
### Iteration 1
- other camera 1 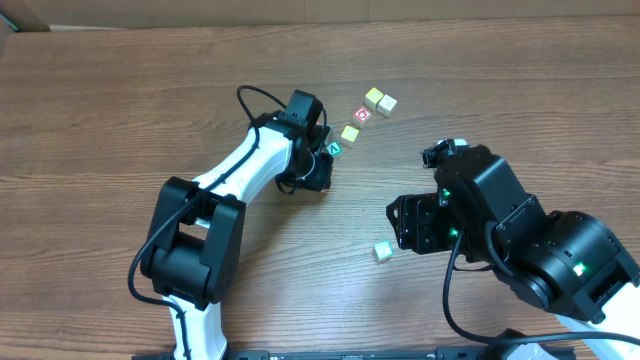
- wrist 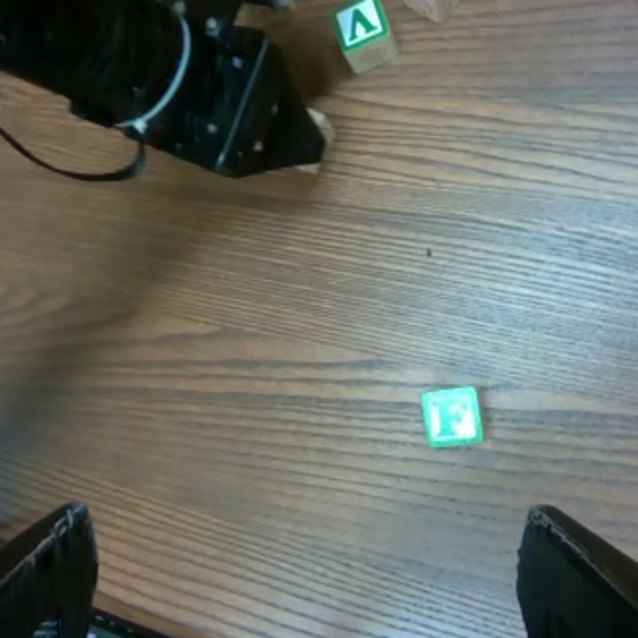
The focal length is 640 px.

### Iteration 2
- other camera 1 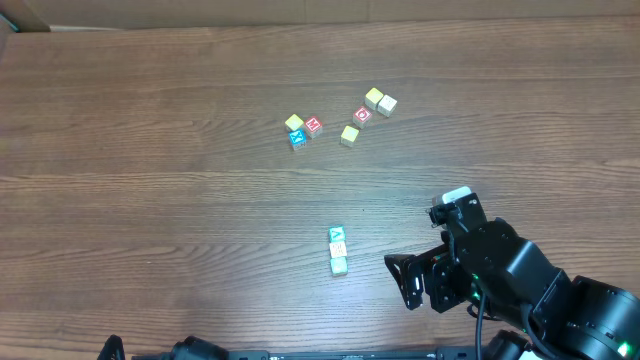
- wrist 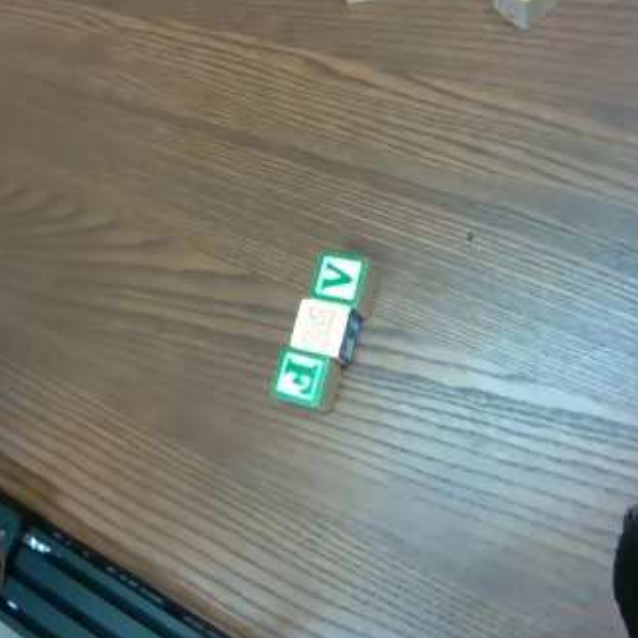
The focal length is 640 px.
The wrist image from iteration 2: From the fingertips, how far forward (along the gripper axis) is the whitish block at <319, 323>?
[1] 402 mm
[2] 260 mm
[2]
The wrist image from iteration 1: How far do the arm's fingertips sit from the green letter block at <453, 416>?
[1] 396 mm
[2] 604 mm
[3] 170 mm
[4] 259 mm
[4]
